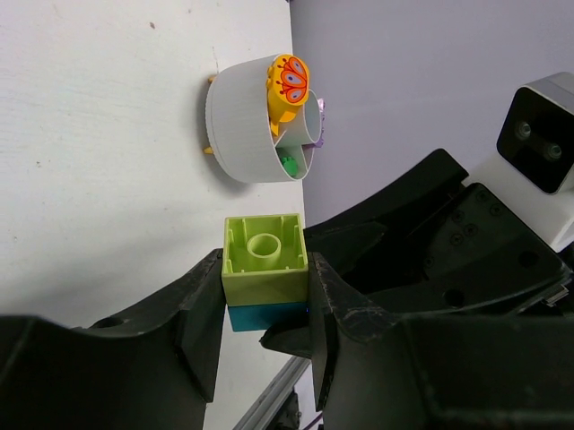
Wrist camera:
* **true width of the green lego seen at x=265, y=266:** 0.03 m.
* **sensor-to-green lego seen at x=265, y=266 distance:** 0.14 m.
